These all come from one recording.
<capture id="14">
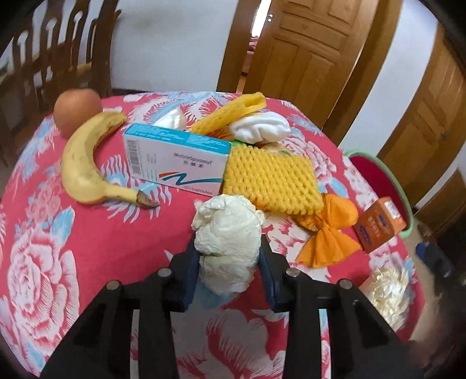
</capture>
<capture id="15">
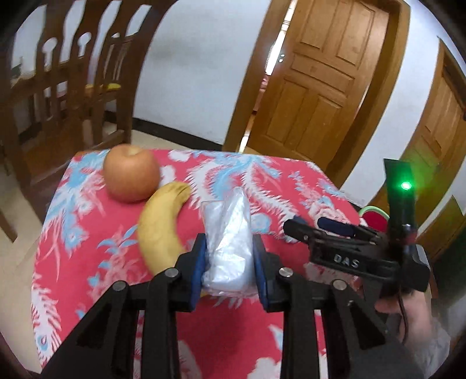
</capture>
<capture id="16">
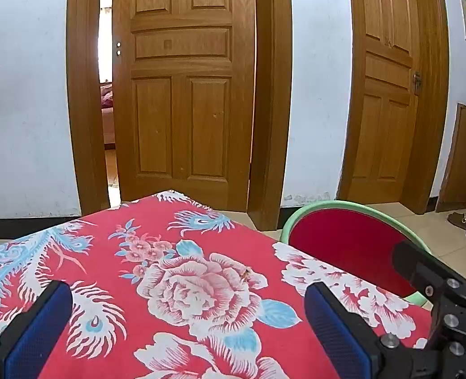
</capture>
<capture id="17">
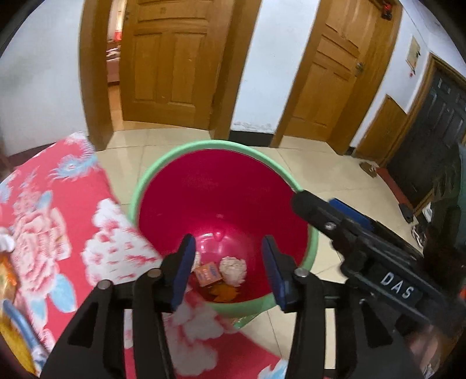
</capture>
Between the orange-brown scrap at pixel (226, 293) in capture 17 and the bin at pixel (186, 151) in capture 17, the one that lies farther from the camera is the orange-brown scrap.
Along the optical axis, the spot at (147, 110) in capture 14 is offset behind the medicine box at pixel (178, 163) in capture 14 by 98 millimetres.
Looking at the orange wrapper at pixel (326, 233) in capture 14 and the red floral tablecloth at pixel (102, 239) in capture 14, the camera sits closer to the red floral tablecloth.
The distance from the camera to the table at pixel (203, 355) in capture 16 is 172 millimetres.
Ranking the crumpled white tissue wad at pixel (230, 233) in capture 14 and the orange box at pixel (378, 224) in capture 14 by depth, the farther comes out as the orange box.
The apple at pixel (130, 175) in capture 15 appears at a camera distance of 167 millimetres.
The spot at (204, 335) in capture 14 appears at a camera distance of 88 millimetres.
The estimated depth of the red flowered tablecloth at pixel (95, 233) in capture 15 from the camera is 151 millimetres.
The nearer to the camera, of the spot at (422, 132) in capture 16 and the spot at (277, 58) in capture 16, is the spot at (277, 58) in capture 16.
